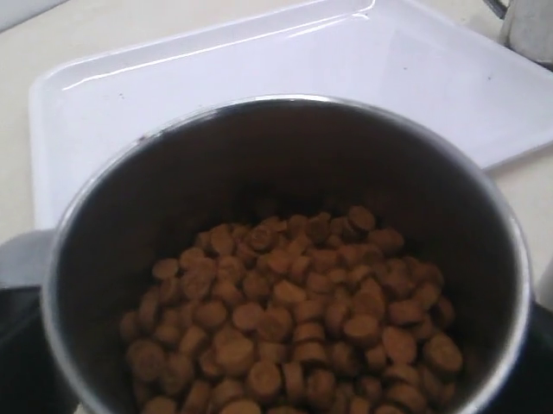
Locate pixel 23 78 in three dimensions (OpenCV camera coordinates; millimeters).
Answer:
(-152, -66, 260)

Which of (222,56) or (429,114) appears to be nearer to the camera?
(429,114)

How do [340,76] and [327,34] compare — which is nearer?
[340,76]

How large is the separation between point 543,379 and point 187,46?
0.26 meters

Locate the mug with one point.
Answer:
[285, 164]

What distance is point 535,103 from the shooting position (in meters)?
0.21

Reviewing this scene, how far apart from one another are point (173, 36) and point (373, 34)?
13.0cm

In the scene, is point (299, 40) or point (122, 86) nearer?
point (122, 86)

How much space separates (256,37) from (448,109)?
0.14 metres

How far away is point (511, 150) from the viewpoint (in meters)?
0.19

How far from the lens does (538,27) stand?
235mm

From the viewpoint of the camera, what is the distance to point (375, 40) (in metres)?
0.27

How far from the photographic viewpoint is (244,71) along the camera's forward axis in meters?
0.26

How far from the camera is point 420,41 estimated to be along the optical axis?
26.5cm

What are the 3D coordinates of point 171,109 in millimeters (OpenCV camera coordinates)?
(-56, -43, 233)

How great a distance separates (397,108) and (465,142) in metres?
0.04

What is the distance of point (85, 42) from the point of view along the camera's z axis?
290 millimetres

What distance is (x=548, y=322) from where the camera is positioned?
0.08m
